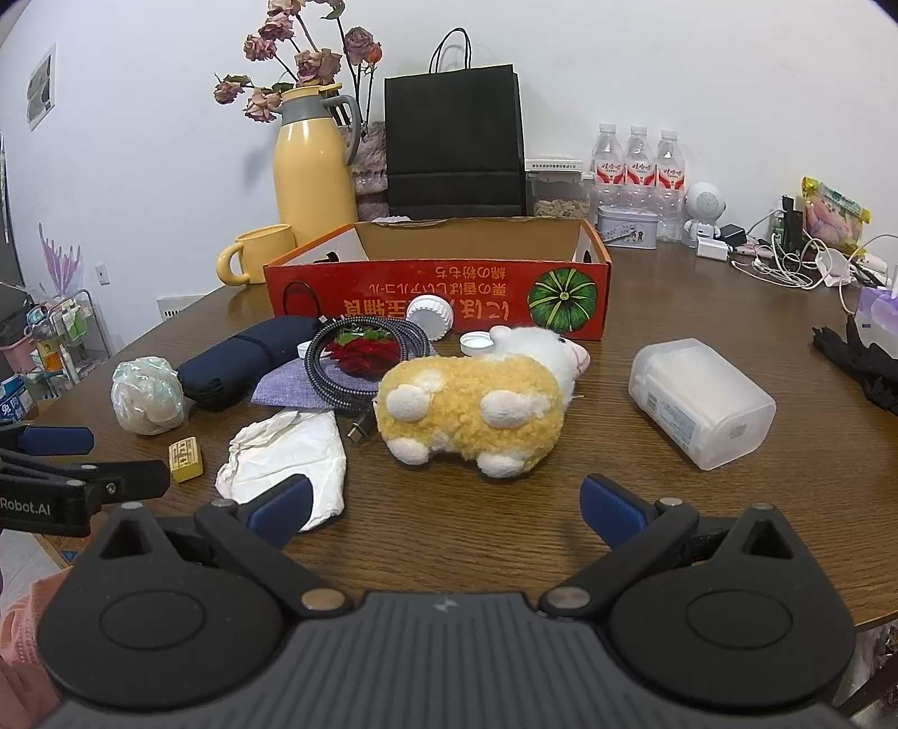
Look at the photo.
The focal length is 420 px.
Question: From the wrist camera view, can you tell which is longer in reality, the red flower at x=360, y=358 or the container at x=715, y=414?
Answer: the container

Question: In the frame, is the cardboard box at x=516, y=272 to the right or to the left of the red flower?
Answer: right

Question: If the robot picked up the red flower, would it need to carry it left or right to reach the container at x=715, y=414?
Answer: right

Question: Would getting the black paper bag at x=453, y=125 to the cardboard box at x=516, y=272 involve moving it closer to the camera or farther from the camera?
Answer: closer

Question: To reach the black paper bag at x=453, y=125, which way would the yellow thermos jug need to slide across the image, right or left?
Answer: right

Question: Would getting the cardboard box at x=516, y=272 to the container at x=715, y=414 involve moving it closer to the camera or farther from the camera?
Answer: closer

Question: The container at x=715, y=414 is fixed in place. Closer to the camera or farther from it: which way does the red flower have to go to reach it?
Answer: closer

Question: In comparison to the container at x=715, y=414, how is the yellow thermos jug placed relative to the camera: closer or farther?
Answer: farther

